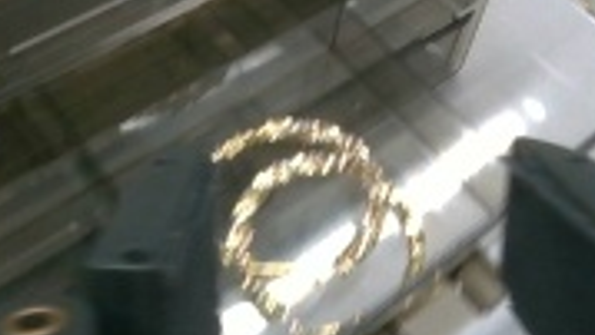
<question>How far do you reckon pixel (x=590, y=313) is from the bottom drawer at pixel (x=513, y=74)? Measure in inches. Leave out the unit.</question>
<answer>8.7</answer>
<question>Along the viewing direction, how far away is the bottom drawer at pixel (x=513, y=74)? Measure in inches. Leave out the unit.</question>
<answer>11.3</answer>
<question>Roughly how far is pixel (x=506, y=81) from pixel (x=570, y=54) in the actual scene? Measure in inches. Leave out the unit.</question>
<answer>1.3</answer>
